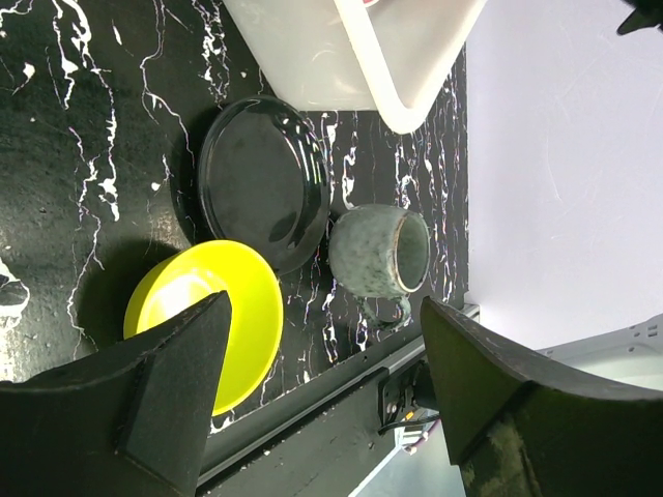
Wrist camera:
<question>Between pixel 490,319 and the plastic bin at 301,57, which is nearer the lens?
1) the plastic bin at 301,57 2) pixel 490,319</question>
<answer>1)</answer>
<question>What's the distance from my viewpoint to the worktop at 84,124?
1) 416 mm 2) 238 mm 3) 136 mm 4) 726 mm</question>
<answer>2)</answer>
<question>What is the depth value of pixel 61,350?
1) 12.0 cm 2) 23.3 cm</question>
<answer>2)</answer>
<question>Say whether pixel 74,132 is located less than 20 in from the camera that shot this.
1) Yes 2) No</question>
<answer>1)</answer>
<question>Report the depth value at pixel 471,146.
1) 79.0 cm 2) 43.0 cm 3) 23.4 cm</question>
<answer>1)</answer>
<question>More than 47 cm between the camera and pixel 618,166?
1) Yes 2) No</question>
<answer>1)</answer>
